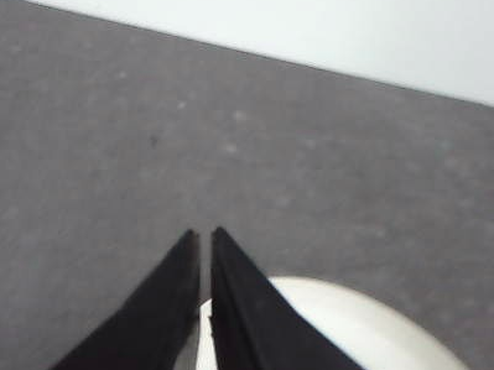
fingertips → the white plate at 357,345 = 11.2 in
